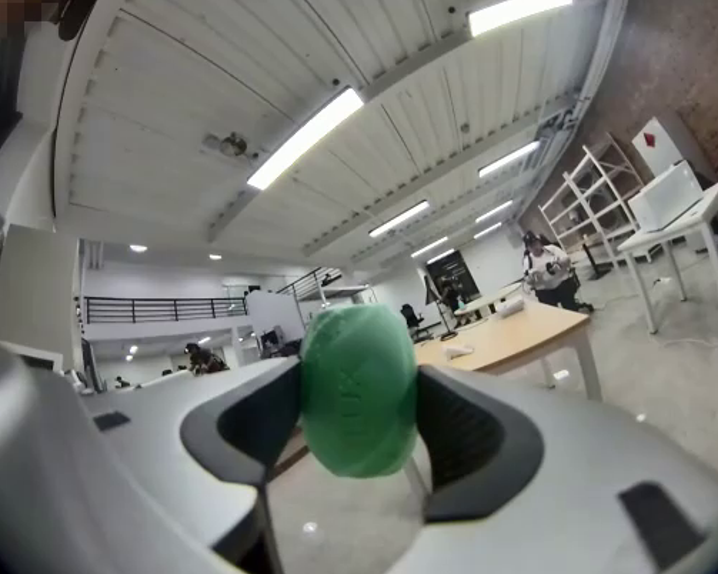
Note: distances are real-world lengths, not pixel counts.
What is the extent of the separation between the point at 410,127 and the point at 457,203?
3.170 meters

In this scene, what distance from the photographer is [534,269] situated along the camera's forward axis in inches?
91.13

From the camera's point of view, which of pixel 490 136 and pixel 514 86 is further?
pixel 490 136

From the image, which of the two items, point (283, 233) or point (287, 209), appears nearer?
point (287, 209)

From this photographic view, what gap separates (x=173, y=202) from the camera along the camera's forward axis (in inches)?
74.71

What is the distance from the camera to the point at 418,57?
118.0 centimetres

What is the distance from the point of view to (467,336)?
1407 mm

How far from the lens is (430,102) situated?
179.1 centimetres

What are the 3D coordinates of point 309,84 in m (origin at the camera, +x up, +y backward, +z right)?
(1.644, -1.287, -0.422)

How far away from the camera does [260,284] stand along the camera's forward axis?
408.72 inches

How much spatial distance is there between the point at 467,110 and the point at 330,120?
1992 mm

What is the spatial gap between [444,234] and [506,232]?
2.352m

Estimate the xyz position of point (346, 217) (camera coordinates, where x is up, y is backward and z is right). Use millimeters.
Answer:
(1266, -3802, -239)

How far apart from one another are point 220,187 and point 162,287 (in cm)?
710.3

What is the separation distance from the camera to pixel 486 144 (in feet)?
8.753

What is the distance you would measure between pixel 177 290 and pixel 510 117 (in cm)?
1062.8

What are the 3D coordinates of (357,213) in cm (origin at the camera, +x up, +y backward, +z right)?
(134.7, -379.3, -2.7)

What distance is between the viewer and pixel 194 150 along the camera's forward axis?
57.34 inches

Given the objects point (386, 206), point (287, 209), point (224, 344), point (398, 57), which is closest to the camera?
point (398, 57)

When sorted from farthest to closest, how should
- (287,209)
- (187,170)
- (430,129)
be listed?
(287,209) > (430,129) > (187,170)

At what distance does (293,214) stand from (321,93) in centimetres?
194.5

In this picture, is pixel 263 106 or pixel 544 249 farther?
pixel 544 249

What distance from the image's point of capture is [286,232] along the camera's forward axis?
140.53 inches
